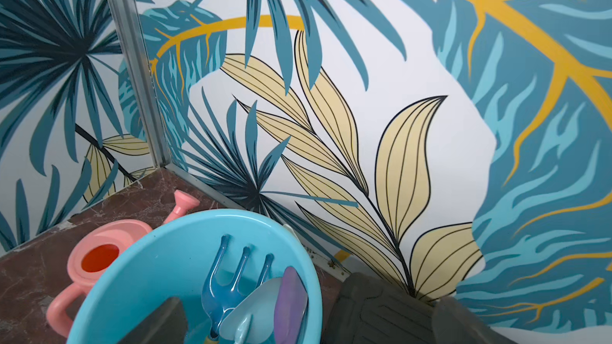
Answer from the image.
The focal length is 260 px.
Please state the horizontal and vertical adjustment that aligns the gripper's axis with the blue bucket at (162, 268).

14.9 cm to the left, 11.8 cm down

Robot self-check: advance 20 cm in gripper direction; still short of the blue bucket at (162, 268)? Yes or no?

No

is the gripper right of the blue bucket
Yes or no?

Yes

